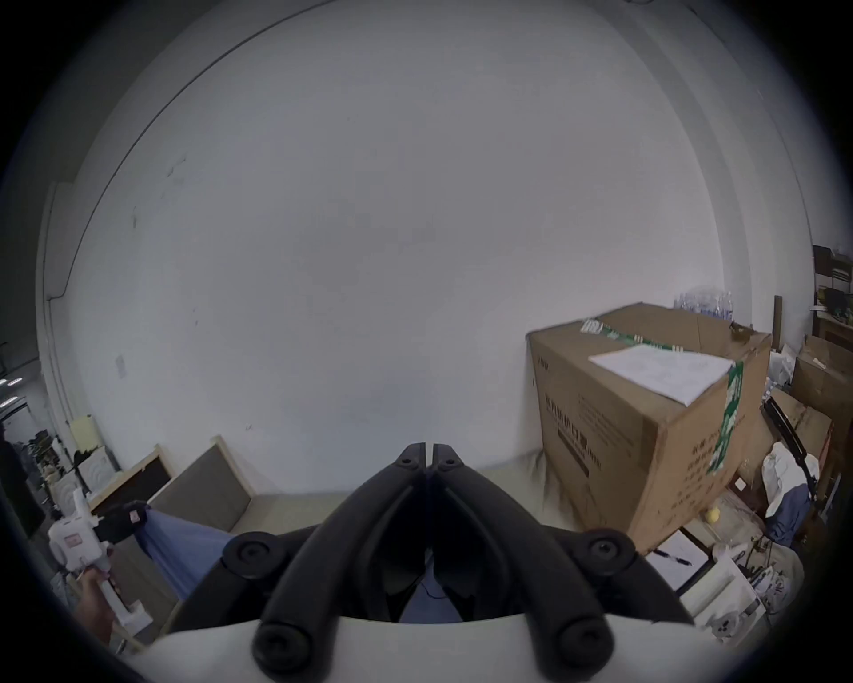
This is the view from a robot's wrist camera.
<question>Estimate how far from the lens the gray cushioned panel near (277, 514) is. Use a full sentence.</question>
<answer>In this image, the depth of the gray cushioned panel near (277, 514) is roughly 872 mm.</answer>
